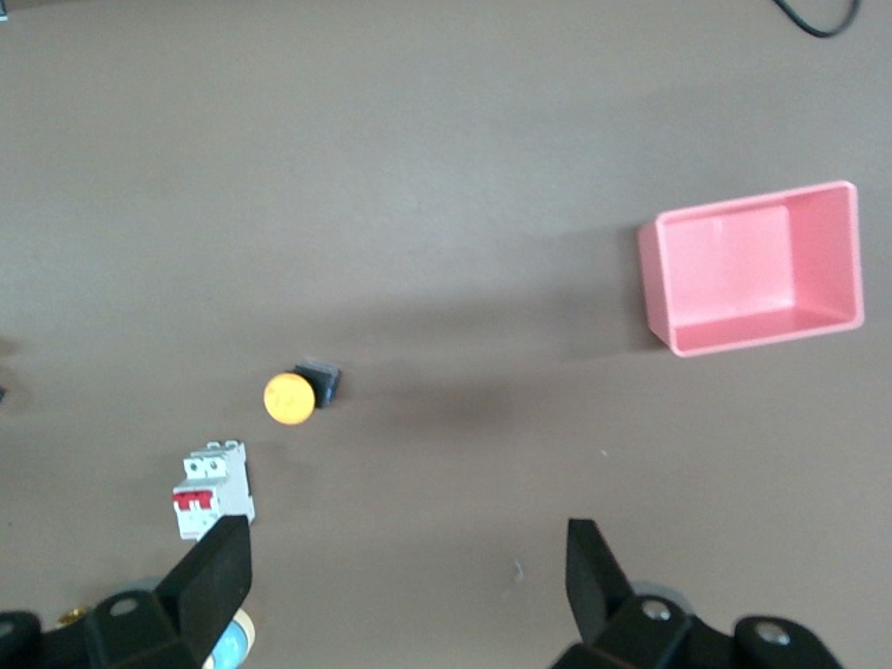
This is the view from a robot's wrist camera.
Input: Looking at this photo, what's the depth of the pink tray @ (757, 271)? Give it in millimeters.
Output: 466 mm
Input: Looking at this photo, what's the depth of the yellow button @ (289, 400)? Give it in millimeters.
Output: 406 mm
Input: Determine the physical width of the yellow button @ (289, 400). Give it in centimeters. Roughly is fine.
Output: 4 cm
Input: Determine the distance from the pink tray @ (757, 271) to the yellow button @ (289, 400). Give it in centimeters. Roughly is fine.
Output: 41 cm
